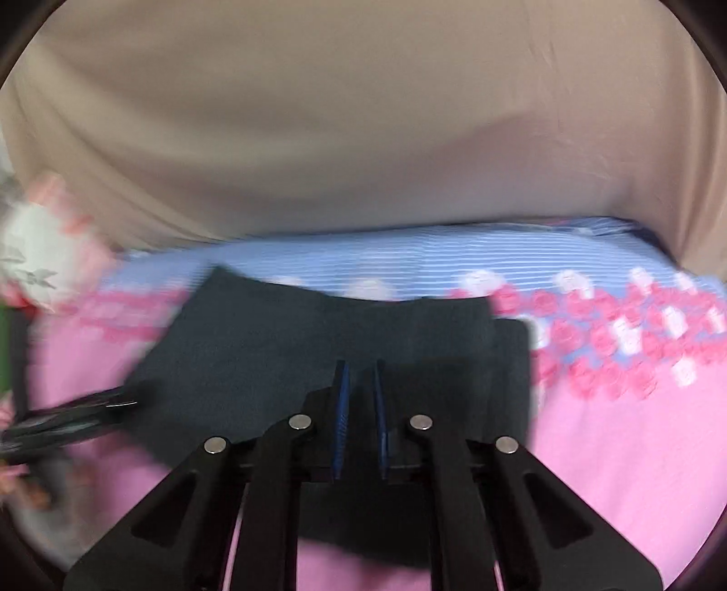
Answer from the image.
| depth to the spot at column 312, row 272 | 0.246 m |
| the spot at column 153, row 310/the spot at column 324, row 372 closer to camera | the spot at column 324, row 372 |
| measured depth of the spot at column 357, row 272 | 0.233 m |
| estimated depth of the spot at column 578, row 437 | 0.107 m |
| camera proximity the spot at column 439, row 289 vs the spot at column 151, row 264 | the spot at column 439, row 289 |
